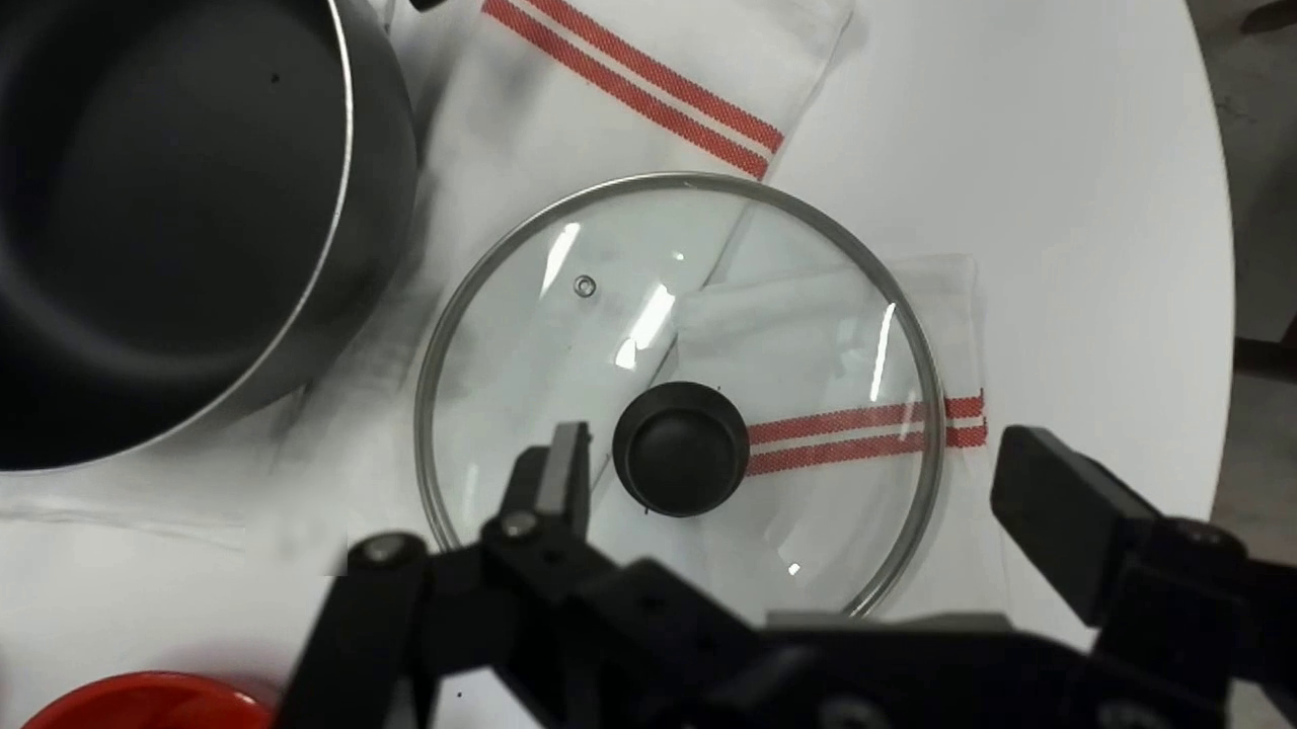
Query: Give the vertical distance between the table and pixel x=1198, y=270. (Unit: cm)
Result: 0.0cm
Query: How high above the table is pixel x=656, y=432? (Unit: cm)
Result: 6.6cm
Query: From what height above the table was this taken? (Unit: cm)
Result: 36.6cm
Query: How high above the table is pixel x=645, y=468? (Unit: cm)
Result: 6.6cm
